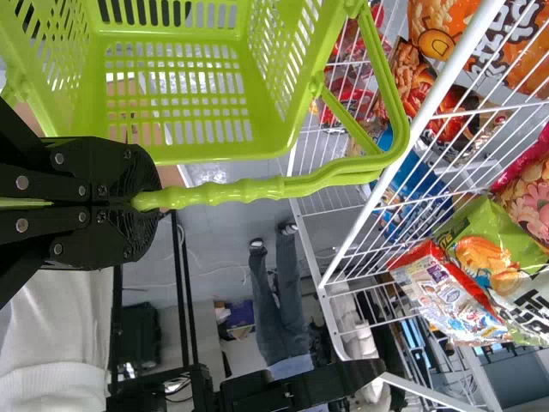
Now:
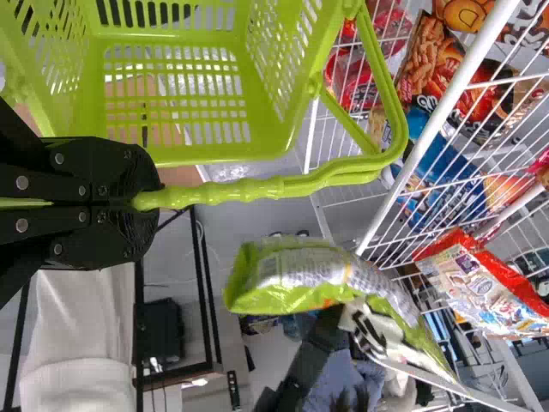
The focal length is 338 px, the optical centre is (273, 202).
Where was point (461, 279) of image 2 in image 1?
[433, 288]
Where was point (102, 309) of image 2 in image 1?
[79, 312]
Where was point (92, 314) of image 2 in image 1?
[68, 317]
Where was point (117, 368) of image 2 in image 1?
[92, 373]
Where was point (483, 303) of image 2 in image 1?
[451, 311]
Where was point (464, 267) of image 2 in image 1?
[435, 277]
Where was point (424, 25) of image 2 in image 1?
[401, 50]
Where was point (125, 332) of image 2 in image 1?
[102, 336]
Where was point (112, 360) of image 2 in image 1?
[88, 365]
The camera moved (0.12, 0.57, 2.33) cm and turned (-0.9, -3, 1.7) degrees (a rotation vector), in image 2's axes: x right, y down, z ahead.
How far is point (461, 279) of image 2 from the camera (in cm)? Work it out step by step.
Same point in image 1: (433, 288)
Lens distortion: small
Corrected for the turn = (433, 288) rotated by (0.9, 3, -1.7) degrees = (457, 279)
Disparity in x = 457 - 461 = -4 px, too small to triangulate
Estimated depth ~ 56.6 cm
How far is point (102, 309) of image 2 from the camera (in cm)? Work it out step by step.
Same point in image 1: (79, 312)
Lens distortion: small
Corrected for the turn = (79, 312) rotated by (0.9, 3, -1.7) degrees = (106, 308)
Disparity in x = 106 - 102 = 4 px, too small to triangulate
Estimated depth ~ 120.4 cm
